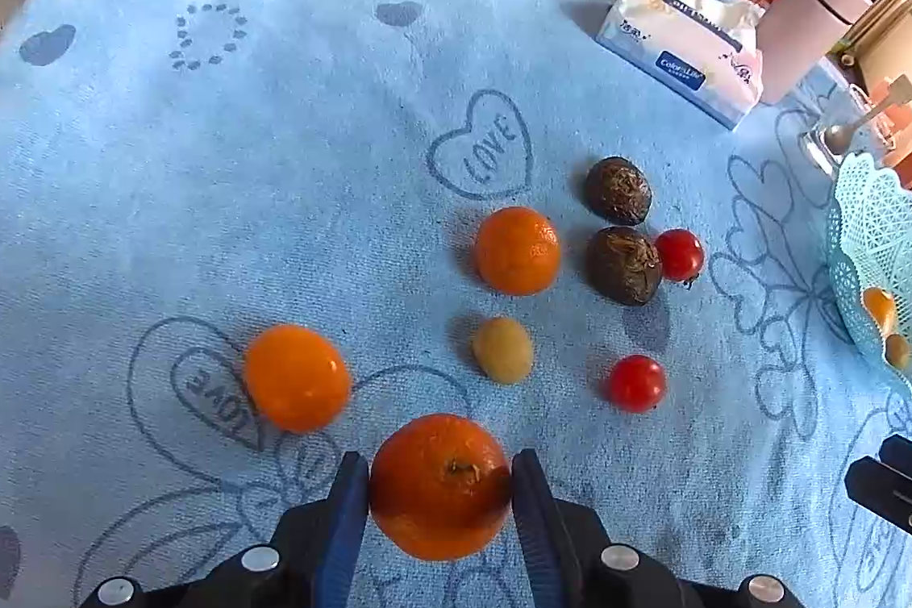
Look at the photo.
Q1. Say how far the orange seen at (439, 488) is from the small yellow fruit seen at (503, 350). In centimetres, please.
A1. Roughly 9 centimetres.

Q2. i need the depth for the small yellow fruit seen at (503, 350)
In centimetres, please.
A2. 20 centimetres from the camera.

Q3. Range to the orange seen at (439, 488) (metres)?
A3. That's 0.11 metres.

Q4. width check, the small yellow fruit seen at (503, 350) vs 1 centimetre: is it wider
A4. yes

